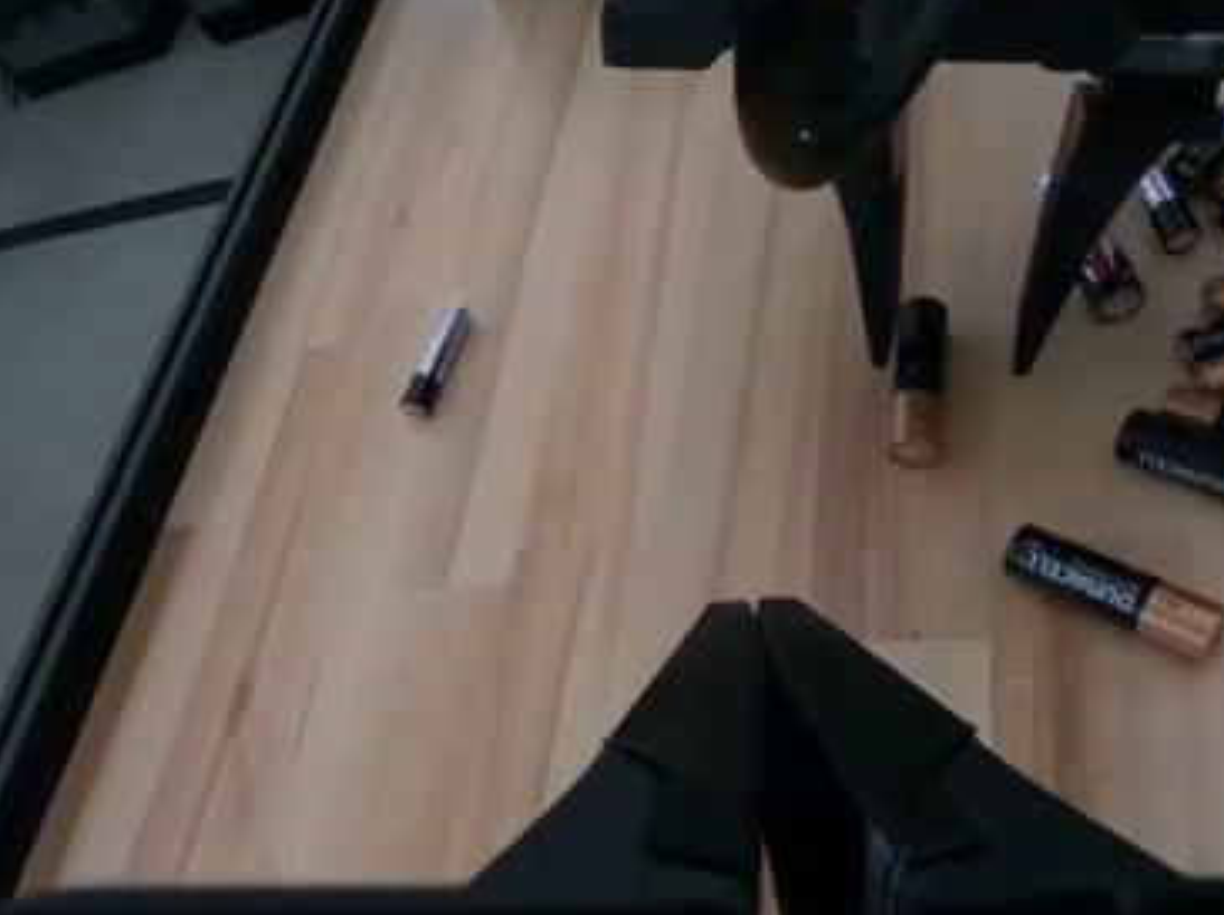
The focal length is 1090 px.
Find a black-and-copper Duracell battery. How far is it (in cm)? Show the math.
Location: (1058, 568)
Endpoints: (1011, 540), (1219, 640)
Size in the image = sqrt((1219 - 1011)^2 + (640 - 540)^2) = 231 px
True size: about 4.9 cm
Distance = focal length * true size / size in the image = 1090 * 4.9 / 231 = 23.1 cm
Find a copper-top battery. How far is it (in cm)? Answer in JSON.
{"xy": [1192, 457], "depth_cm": 25.2}
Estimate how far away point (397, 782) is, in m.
0.304
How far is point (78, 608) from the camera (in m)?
0.371
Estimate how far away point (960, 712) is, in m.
0.254
